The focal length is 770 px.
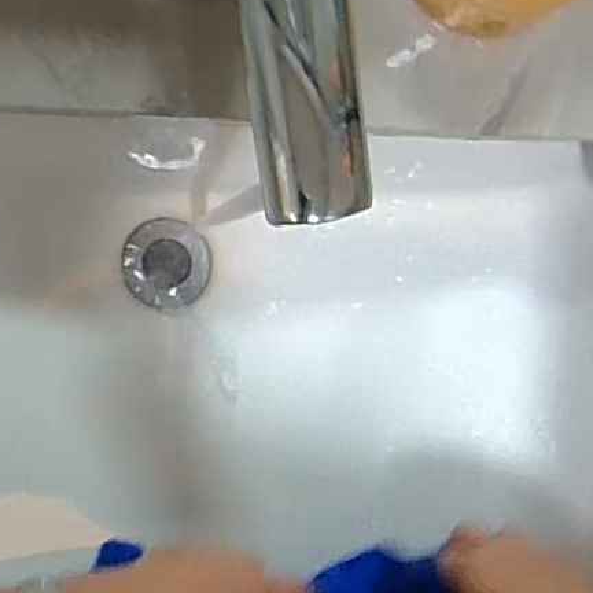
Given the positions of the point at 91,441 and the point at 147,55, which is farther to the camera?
the point at 91,441

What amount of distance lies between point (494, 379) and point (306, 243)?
154mm

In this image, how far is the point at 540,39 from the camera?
42.0 centimetres

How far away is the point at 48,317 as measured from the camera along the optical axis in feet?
1.664

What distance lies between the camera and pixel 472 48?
0.411m

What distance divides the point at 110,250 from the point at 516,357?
0.907ft

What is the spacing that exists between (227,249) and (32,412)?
17.5cm

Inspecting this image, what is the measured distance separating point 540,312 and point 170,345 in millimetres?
241

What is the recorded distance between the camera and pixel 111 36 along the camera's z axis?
37.0 centimetres

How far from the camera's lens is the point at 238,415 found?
0.539 metres

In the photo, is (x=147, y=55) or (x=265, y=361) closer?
(x=147, y=55)

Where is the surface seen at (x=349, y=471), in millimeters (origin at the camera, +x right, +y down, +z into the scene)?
(35, 122, 535)

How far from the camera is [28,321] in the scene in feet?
1.643

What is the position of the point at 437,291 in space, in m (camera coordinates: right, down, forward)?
(0.091, -0.001, 0.539)

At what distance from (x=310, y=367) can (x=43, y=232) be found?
0.204 meters

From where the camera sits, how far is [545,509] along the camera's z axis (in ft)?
1.635

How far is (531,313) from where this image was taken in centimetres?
51.9

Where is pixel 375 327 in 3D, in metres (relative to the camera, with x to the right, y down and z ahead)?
(0.052, 0.023, 0.544)

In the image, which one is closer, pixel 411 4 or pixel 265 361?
pixel 411 4

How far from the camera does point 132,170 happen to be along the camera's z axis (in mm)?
524

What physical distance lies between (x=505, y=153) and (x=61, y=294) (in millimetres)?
303
